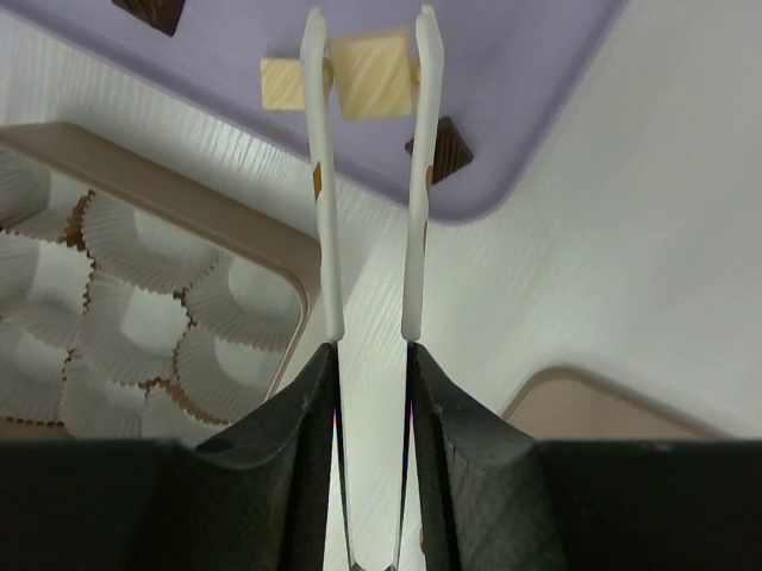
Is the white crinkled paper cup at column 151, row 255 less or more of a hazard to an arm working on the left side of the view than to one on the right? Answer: More
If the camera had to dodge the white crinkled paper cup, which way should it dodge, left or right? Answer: Right
